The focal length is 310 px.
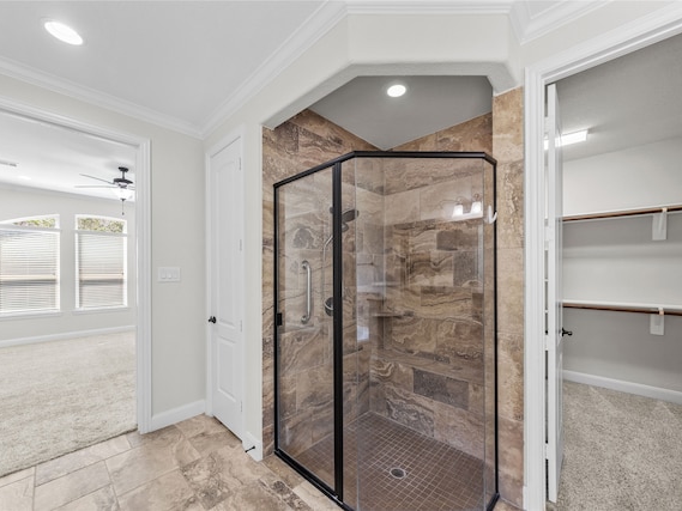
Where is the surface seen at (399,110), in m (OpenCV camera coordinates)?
(0.44, -1.08, 2.32)

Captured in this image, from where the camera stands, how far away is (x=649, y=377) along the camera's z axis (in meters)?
3.12

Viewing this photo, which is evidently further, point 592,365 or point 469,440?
point 592,365

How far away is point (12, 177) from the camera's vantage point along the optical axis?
452cm

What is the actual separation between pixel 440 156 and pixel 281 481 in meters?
2.18

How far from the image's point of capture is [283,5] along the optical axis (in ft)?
4.93

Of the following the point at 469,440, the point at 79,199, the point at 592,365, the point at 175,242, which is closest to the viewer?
the point at 469,440

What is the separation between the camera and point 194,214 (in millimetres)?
2733

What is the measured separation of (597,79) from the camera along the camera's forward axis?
1.98 metres

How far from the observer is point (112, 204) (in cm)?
607

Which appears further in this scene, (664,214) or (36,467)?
(664,214)

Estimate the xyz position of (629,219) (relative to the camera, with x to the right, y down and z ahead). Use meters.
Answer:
(2.97, -0.37, 3.22)

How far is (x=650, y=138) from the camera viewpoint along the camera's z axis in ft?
9.59

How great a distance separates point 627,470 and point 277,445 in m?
2.28

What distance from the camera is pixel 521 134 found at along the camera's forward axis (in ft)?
5.36

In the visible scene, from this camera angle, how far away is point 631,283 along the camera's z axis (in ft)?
10.5

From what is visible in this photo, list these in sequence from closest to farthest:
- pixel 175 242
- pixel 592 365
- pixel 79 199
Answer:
pixel 175 242 → pixel 592 365 → pixel 79 199

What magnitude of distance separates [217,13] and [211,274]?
1.87 m

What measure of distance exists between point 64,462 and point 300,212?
7.64 ft

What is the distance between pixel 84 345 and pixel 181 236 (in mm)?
4119

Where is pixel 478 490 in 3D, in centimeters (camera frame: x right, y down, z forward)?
(81, 138, 183)

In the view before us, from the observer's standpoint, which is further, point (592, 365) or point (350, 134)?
point (592, 365)

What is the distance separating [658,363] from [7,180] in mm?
8579
